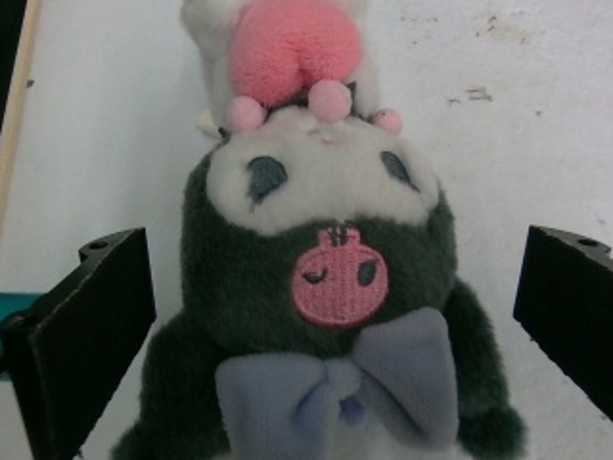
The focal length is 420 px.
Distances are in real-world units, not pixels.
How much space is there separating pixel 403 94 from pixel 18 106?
13.9 centimetres

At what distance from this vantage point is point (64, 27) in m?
0.157

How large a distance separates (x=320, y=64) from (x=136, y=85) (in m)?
0.089

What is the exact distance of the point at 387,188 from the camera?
0.270 ft

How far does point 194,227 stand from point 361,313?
0.037 m

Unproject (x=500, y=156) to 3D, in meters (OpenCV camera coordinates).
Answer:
(0.065, -0.025, 0.142)

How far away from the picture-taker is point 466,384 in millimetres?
93

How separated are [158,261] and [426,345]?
0.286ft

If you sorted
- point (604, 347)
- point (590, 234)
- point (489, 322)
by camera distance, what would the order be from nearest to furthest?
point (604, 347) → point (489, 322) → point (590, 234)

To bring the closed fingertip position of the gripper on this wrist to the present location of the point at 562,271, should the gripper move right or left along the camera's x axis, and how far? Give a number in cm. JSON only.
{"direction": "right", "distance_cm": 4.7}

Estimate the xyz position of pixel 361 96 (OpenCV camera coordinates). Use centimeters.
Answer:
(1.3, -3.1, 9.9)

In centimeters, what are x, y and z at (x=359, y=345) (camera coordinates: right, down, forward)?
(1.0, 2.2, 7.9)

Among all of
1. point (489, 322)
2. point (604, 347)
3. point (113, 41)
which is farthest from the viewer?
point (113, 41)

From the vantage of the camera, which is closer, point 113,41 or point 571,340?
point 571,340

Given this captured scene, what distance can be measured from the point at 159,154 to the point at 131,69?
0.038 metres

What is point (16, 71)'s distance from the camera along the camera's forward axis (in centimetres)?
15.1

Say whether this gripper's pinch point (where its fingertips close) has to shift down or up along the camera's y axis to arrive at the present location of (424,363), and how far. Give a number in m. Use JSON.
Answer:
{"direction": "down", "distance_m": 0.018}

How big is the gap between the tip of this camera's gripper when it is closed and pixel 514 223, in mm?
66

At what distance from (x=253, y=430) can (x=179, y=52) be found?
0.134 metres

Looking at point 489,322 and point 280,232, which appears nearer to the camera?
point 280,232

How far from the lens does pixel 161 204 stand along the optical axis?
0.135 meters

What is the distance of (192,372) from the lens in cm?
8.9

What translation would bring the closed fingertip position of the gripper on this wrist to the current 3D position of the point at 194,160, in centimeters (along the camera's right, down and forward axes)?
(-4.2, -3.0, 2.7)

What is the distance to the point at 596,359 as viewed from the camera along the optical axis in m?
0.078

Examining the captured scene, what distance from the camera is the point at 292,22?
8.8 cm

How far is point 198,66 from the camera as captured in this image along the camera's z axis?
0.152 meters

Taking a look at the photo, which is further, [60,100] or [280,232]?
[60,100]
